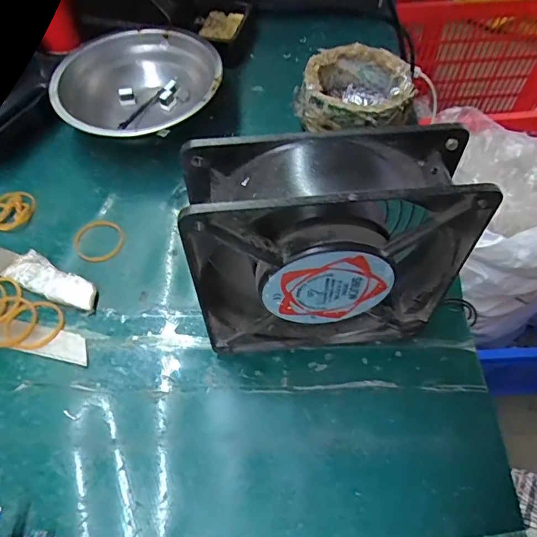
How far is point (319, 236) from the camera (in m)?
0.191
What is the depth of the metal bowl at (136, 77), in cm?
34.9
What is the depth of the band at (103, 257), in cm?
29.3
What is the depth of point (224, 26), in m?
0.395
